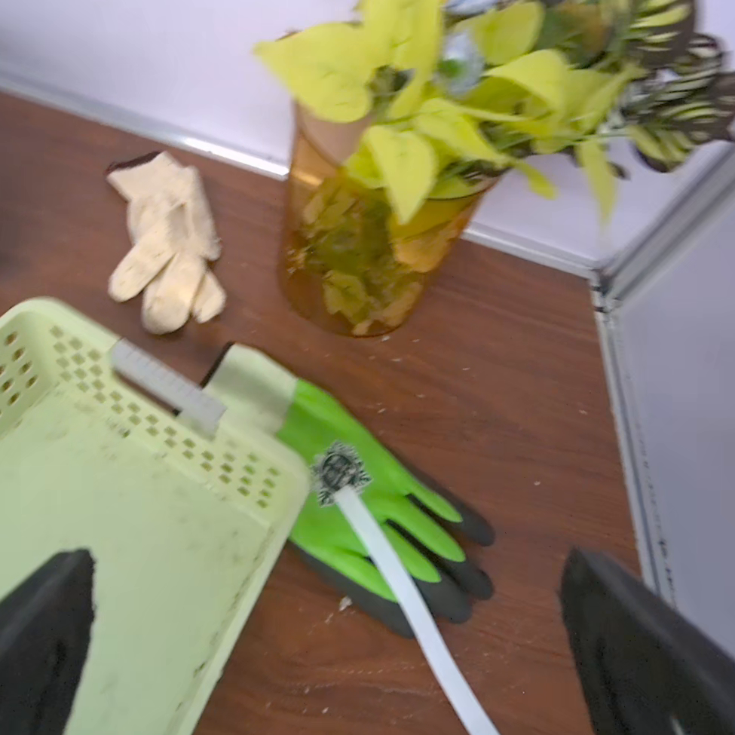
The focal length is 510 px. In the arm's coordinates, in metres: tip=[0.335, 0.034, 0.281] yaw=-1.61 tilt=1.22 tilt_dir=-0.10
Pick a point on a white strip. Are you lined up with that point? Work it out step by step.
White strip: at (409, 598)
Where the gripper would land, going straight down: (220, 724)
Offset right in the image ≈ 0.113 m
Offset up in the image ≈ 0.061 m
Image right, in the arm's axes = (cos(yaw), sin(yaw)) = (cos(-1.61), sin(-1.61)) = (-0.039, -0.999)
Image up, in the arm's axes = (-sin(yaw), cos(yaw)) = (0.999, -0.039)
Move = offset right * image right + offset up * image up = 0.113 * (-0.039, -0.999) + 0.061 * (0.999, -0.039) = (0.057, -0.115) m
New position = tip + move = (0.335, 0.034) + (0.057, -0.115) = (0.392, -0.081) m
Distance to move = sqrt(0.057^2 + (-0.115)^2) = 0.128 m
Lined up (within 0.02 m)? 0.128 >= 0.02, so no
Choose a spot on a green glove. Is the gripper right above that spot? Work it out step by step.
Green glove: at (393, 519)
Where the gripper would land, going straight down: (220, 724)
Offset right in the image ≈ 0.107 m
Offset up in the image ≈ 0.107 m
Image right, in the arm's axes = (cos(yaw), sin(yaw)) = (cos(-1.61), sin(-1.61)) = (-0.039, -0.999)
Image up, in the arm's axes = (-sin(yaw), cos(yaw)) = (0.999, -0.039)
Move = offset right * image right + offset up * image up = 0.107 * (-0.039, -0.999) + 0.107 * (0.999, -0.039) = (0.103, -0.111) m
New position = tip + move = (0.335, 0.034) + (0.103, -0.111) = (0.438, -0.077) m
Distance to move = sqrt(0.103^2 + (-0.111)^2) = 0.151 m
Lined up (within 0.02 m)? 0.151 >= 0.02, so no
